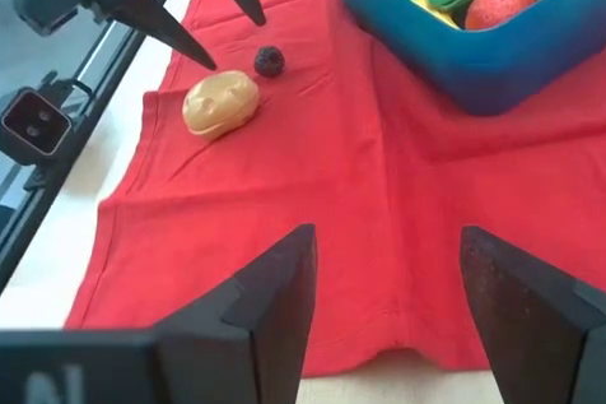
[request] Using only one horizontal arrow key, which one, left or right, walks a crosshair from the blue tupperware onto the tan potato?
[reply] left
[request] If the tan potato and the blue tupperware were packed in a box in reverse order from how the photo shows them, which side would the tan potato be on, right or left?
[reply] right
